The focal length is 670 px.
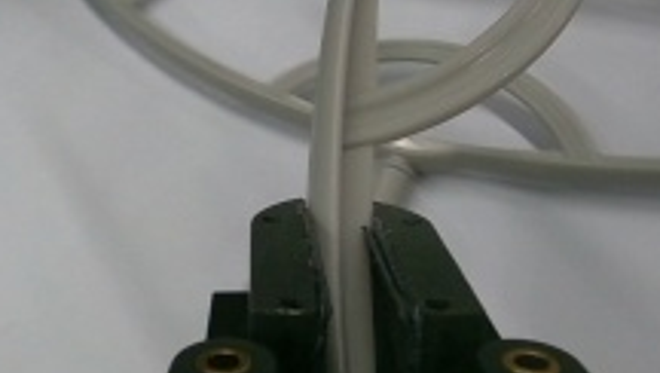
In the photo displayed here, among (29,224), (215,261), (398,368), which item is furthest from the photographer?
(29,224)

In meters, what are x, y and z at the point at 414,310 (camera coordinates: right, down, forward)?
(0.009, 0.014, 0.075)

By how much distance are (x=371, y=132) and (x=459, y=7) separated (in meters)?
0.202

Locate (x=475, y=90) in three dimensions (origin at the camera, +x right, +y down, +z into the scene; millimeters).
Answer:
(20, -13, 96)

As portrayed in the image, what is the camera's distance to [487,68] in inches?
3.80

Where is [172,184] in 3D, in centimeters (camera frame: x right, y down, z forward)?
(-6.0, 0.0, 24.8)

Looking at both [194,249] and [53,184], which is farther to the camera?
[53,184]

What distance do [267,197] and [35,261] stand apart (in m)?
0.090

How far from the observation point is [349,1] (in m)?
0.100

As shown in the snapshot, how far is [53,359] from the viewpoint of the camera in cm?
21.4

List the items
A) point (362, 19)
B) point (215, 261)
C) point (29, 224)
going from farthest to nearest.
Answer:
point (29, 224) → point (215, 261) → point (362, 19)

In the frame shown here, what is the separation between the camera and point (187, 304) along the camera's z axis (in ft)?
0.717

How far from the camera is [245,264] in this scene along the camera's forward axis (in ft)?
0.733

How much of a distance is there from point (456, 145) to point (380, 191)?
30 millimetres

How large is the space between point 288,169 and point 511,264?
0.085 meters

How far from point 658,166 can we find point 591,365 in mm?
67

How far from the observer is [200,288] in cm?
22.1

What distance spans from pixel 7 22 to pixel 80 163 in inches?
4.34

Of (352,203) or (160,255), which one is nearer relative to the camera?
(352,203)

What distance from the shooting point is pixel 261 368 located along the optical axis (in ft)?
0.222

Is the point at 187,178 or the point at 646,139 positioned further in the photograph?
the point at 187,178

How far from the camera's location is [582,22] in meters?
0.262

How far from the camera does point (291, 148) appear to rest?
0.817 feet
